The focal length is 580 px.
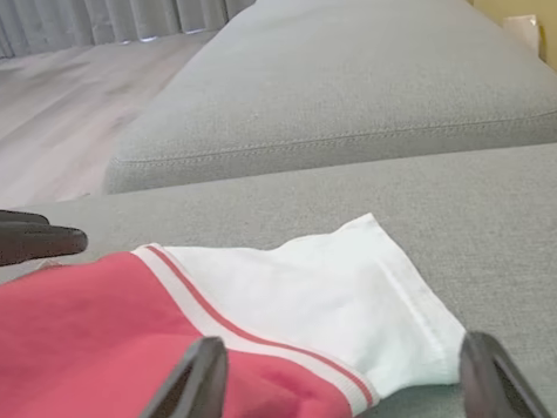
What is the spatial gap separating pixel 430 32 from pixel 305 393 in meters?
0.808

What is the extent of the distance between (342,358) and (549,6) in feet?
2.677

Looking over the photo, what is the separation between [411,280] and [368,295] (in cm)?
2.3

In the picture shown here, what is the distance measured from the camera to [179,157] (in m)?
0.652

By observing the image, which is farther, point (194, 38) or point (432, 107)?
point (194, 38)

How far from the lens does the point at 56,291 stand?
214 millimetres

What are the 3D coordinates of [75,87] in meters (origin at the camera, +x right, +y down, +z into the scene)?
(-0.923, -0.542, 2.866)

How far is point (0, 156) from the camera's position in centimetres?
203.3

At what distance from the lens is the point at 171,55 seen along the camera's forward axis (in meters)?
3.248

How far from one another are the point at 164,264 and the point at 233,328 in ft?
0.139

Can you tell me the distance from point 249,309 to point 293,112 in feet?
1.501

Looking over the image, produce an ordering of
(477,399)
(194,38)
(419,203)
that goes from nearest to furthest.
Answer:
(477,399) → (419,203) → (194,38)

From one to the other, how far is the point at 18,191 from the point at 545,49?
1.389 m

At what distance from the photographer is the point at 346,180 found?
1.292 ft

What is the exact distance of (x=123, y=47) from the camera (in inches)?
145.64

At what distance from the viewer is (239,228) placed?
0.339 metres

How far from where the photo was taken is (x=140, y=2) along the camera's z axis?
3882mm

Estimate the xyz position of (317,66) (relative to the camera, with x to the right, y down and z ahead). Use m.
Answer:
(0.050, -0.176, 0.763)

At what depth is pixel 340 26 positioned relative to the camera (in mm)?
978

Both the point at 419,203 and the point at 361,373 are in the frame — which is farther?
the point at 419,203

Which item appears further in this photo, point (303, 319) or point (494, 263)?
point (494, 263)

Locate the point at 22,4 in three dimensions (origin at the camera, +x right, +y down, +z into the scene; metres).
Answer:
(-1.580, -1.251, 3.982)

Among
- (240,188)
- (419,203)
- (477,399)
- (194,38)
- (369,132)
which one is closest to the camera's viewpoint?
(477,399)
